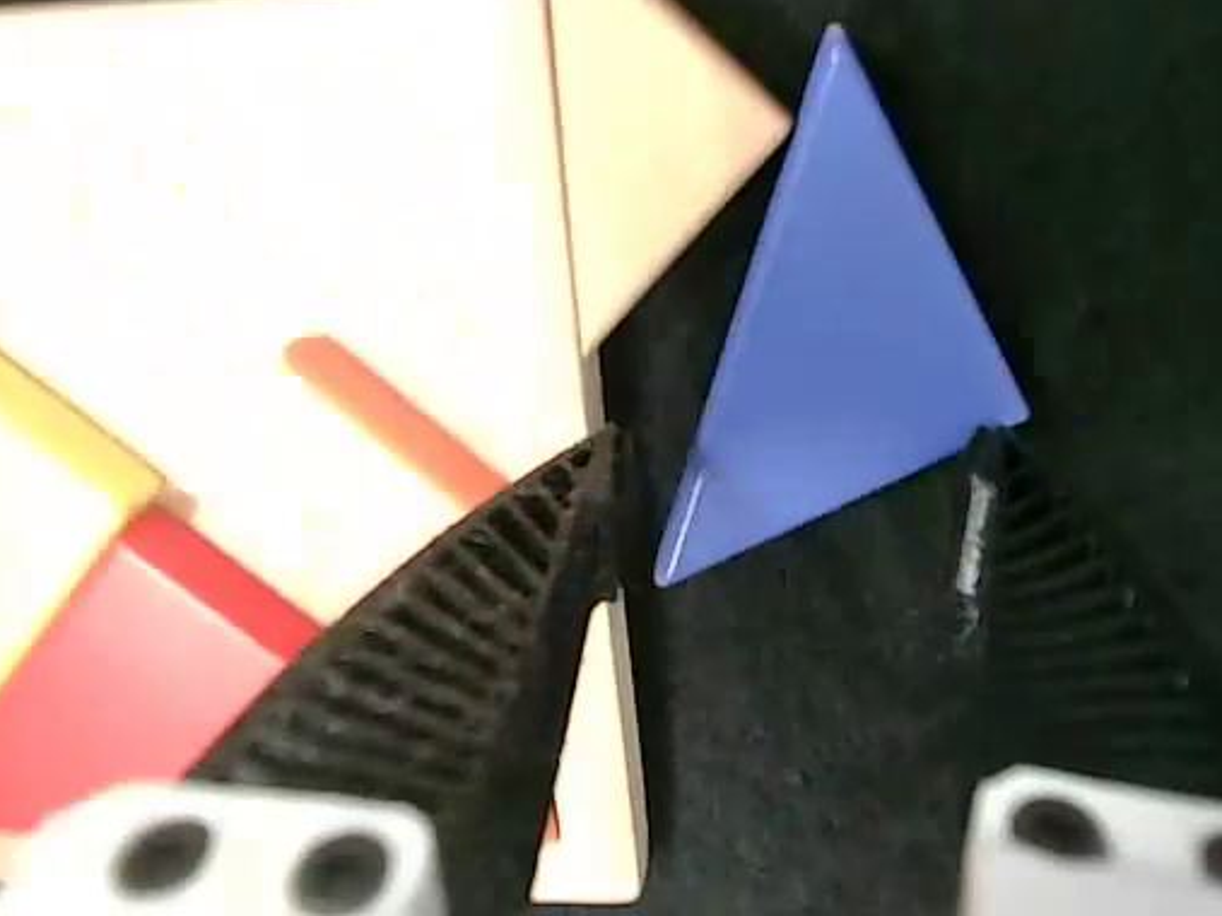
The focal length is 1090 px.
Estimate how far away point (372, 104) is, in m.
0.122
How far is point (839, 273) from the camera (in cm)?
12.0
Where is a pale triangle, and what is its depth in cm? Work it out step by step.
Location: (668, 126)
Endpoints: (560, 118), (773, 97)
Size in pixels = √((773 − 560)² + (118 − 97)²) = 214 px
Physical size ≈ 2.3 cm
Distance = focal length × physical size / size in pixels = 1090 × 2.3 / 214 = 11.7 cm
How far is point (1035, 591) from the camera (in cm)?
9.9
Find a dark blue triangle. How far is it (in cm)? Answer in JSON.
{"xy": [861, 367], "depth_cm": 12.4}
